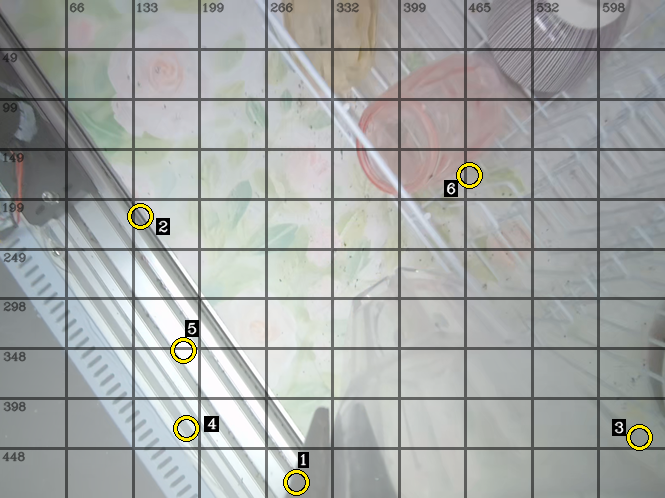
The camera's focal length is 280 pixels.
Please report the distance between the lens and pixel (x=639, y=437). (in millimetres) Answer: Around 262 millimetres.
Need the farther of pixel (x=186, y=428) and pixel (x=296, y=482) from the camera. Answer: Pixel (x=186, y=428).
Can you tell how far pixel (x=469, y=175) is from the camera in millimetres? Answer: Around 286 millimetres.
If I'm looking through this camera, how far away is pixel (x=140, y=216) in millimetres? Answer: Around 297 millimetres.
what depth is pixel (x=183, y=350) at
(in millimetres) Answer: Around 287 millimetres.
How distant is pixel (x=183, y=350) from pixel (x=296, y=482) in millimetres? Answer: Around 273 millimetres.
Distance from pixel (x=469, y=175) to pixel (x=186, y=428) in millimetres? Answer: Around 376 millimetres.
